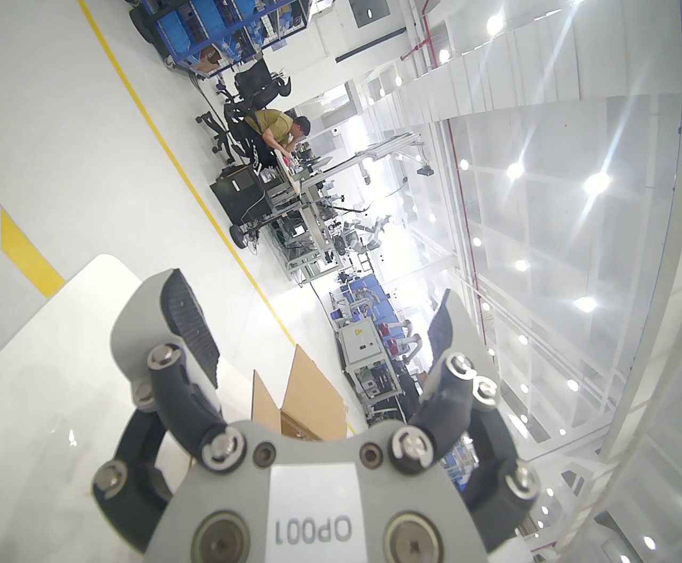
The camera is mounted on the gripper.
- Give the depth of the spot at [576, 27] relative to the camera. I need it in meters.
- Approximately 1.91 m
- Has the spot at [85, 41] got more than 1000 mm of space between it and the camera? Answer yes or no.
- Yes
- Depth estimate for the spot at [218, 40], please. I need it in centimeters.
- Approximately 277 cm
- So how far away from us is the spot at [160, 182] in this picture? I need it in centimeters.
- Approximately 183 cm
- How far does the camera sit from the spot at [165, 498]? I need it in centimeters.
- Approximately 7 cm
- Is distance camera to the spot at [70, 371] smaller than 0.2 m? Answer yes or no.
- No
